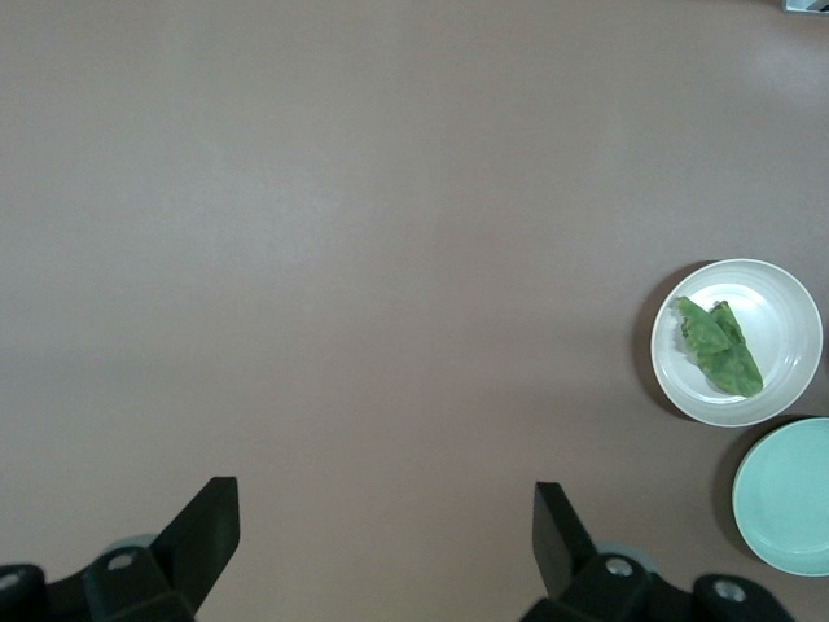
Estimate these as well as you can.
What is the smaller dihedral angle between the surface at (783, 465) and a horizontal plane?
~1°

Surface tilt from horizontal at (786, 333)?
~21°

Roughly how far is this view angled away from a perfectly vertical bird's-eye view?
~5°

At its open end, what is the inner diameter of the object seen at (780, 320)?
~18.4cm

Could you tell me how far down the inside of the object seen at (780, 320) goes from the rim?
~1.8cm

